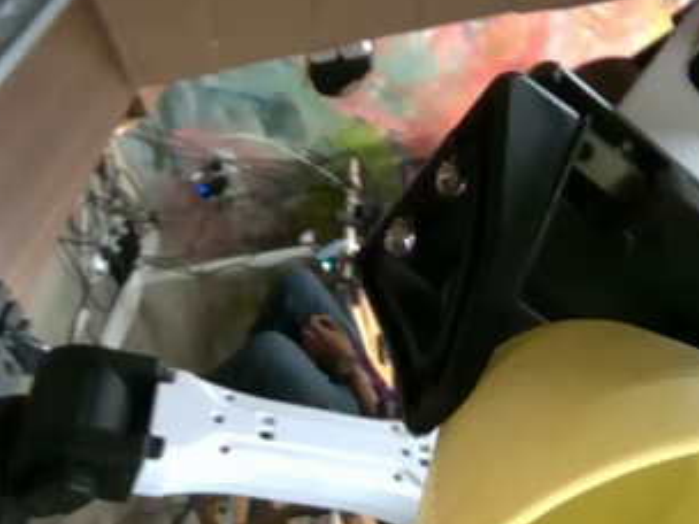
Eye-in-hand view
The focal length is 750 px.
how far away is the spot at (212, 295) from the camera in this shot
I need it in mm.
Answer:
2400 millimetres
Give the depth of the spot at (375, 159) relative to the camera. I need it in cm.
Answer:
253.3 centimetres
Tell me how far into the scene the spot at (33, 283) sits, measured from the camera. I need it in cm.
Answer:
62.7 centimetres
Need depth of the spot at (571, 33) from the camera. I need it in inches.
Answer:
92.4 inches
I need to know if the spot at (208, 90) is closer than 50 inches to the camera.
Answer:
no
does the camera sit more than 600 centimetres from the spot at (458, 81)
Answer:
no
